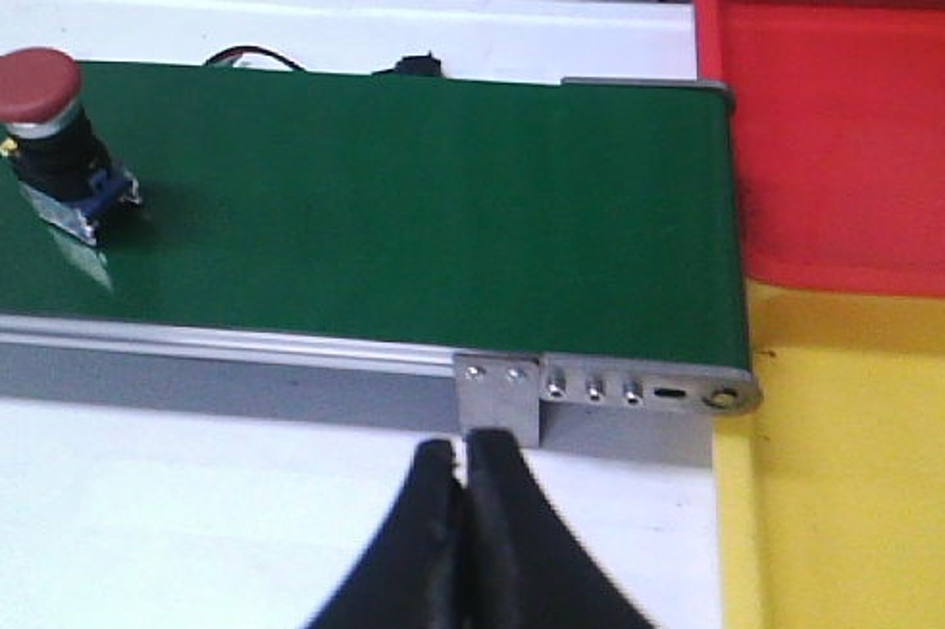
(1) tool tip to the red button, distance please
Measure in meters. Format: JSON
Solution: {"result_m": 0.296}
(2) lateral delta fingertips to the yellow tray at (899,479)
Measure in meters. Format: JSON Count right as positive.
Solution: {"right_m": 0.173}
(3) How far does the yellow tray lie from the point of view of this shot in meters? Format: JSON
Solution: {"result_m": 0.382}
